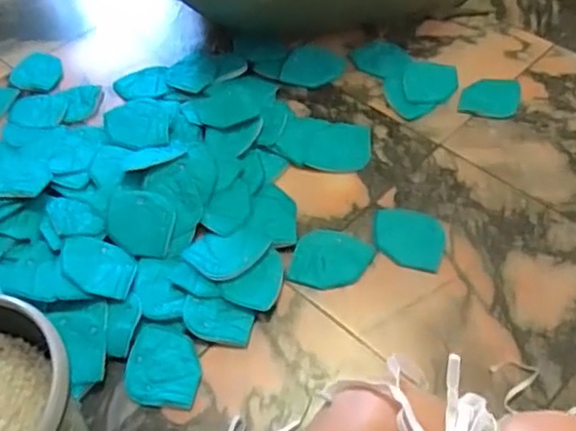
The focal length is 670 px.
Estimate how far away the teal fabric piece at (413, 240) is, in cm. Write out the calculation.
Edges: (373, 239), (446, 239)
True span ~ 11.8 cm
Apparent span = 446 - 373 = 73 px
Depth = focal length * true span / apparent span = 670 * 11.8 / 73 = 108.3 cm
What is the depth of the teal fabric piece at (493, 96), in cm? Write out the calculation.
Edges: (459, 97), (520, 99)
True span ~ 11.7 cm
Apparent span = sqrt((520 - 459)**2 + (99 - 97)**2) = 61 px
Depth = focal length * true span / apparent span = 670 * 11.7 / 61 = 128.5 cm
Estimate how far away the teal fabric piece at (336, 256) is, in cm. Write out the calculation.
Edges: (291, 256), (374, 256)
True span ~ 13.3 cm
Apparent span = 374 - 291 = 83 px
Depth = focal length * true span / apparent span = 670 * 13.3 / 83 = 107.4 cm
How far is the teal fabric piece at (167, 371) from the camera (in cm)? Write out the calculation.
Edges: (161, 323), (161, 407)
True span ~ 12.0 cm
Apparent span = 407 - 323 = 84 px
Depth = focal length * true span / apparent span = 670 * 12.0 / 84 = 95.7 cm
